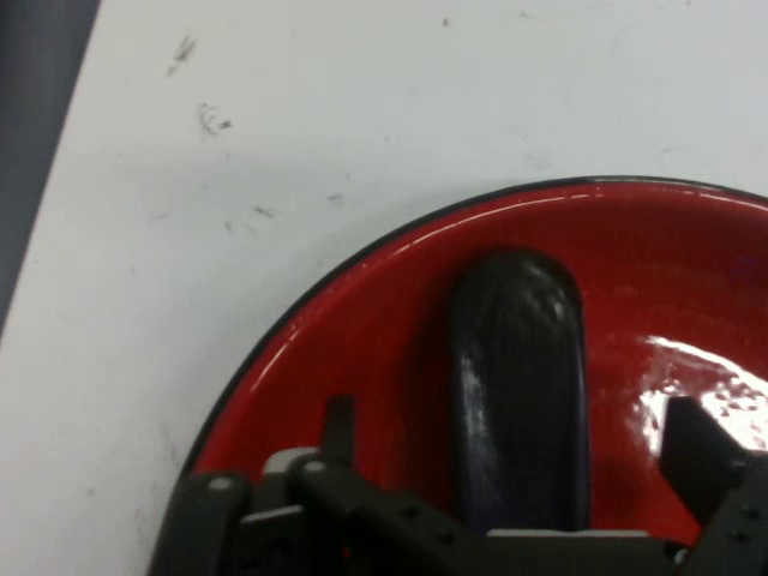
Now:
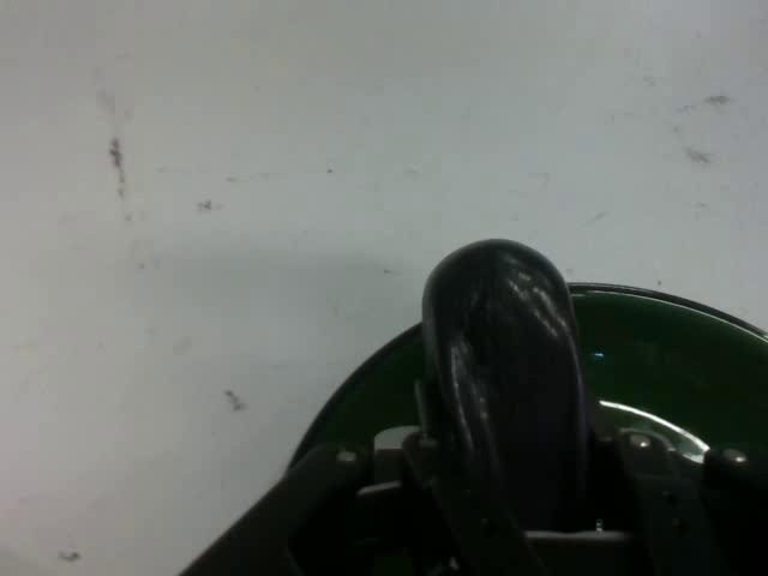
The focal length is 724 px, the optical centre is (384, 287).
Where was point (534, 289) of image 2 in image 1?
moved
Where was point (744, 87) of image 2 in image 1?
out of view
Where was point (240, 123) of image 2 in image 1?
out of view
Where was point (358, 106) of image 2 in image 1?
out of view
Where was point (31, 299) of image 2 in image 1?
out of view
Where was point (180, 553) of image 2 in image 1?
out of view
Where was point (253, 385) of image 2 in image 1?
out of view
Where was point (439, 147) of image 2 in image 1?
out of view
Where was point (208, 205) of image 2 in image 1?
out of view
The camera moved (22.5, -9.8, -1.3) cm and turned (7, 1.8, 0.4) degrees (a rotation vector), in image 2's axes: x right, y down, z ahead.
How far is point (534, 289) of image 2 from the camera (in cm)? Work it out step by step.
In image 1: it moved, so can't triangulate
Depth by eye ≈ 16.2 cm
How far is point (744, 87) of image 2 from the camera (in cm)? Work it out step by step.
In image 1: out of view, so can't triangulate
Depth by eye ≈ 35.9 cm
